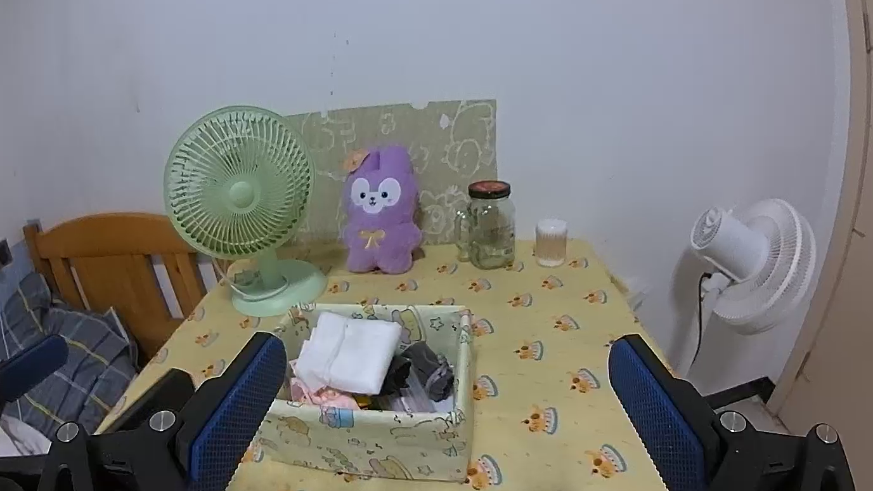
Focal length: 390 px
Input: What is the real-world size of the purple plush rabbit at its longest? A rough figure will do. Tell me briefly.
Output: Best guess, 220mm.
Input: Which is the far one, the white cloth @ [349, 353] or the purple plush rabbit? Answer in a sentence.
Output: It would be the purple plush rabbit.
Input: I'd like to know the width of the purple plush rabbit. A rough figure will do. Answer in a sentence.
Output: I'd estimate 119mm.
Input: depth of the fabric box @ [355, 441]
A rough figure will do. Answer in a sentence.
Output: The camera is 273mm from the fabric box @ [355, 441].
